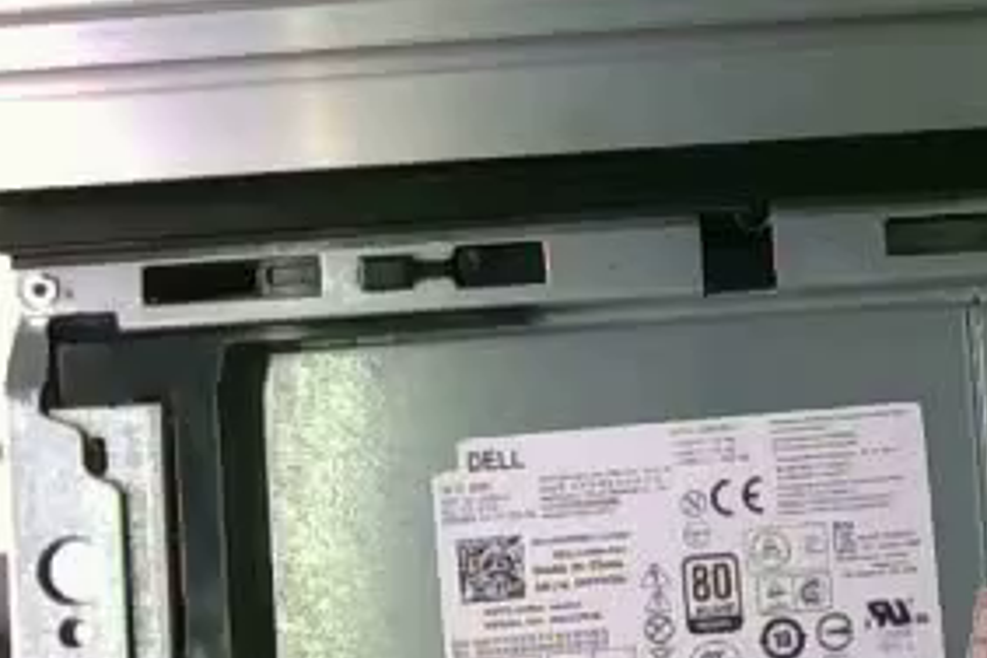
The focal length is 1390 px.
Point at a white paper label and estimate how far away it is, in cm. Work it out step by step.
Position in the image: (729, 554)
Edges: (442, 580), (933, 536)
Size in the image = √((933 - 442)² + (580 - 536)²) = 493 px
Real size ≈ 7.7 cm
Depth = focal length · real size / size in the image = 1390 · 7.7 / 493 = 21.7 cm
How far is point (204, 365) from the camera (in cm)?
20.7
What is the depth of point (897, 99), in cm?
37.8
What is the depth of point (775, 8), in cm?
37.8
